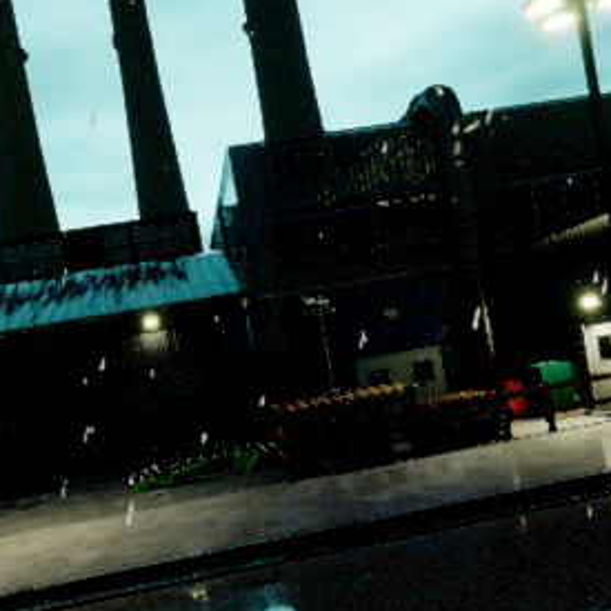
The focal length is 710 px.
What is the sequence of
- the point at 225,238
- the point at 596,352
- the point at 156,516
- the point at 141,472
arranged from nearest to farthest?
the point at 156,516 < the point at 596,352 < the point at 141,472 < the point at 225,238

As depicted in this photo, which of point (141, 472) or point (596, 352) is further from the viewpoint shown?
point (141, 472)

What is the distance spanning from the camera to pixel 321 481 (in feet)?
50.4

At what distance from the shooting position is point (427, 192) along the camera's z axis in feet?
82.1

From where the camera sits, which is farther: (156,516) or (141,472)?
(141,472)

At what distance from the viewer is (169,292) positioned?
84.4 ft

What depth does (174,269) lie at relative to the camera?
2887 cm

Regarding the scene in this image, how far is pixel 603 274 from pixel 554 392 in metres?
3.47

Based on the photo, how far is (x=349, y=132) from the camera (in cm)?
2466

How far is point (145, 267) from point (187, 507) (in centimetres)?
1665

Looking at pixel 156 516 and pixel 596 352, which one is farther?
pixel 596 352

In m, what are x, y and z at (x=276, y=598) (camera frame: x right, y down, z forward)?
(-0.38, 3.72, 8.60)

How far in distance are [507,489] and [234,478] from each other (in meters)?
9.31

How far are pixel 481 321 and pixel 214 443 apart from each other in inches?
385

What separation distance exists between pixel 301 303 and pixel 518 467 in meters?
11.8

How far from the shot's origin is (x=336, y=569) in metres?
9.44

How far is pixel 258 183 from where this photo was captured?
23.8 meters

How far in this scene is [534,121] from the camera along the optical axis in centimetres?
2595

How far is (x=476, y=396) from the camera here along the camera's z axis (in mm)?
16891

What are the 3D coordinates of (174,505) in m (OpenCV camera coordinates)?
(-2.95, 4.50, 15.32)

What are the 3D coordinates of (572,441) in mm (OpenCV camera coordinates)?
(5623, 2947, 15226)

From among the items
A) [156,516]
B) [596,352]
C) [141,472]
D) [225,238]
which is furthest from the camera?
[225,238]

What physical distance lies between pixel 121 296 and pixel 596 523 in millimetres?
19658
